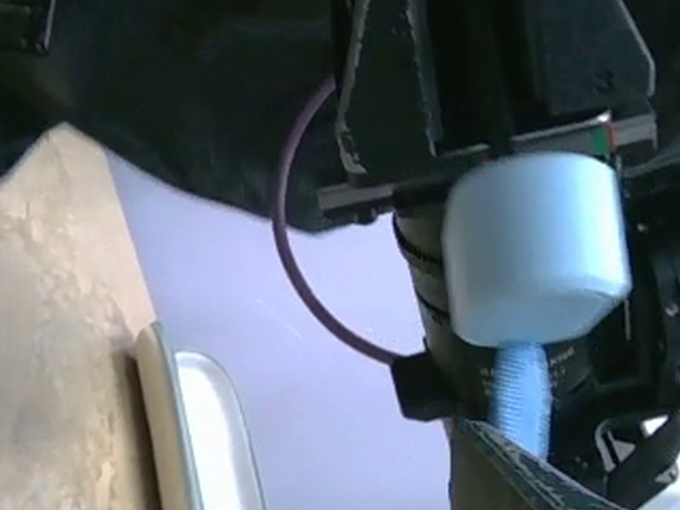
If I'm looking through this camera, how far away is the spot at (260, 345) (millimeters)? 854 mm, roughly.
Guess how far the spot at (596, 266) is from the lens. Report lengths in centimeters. I'd say 15.9 cm.
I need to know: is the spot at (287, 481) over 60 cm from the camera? Yes
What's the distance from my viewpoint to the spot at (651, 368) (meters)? 0.297 m.
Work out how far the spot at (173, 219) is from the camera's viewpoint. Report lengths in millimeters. It's roughly 867 mm from the lens.
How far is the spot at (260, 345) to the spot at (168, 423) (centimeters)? Somewhere around 20.4 cm.
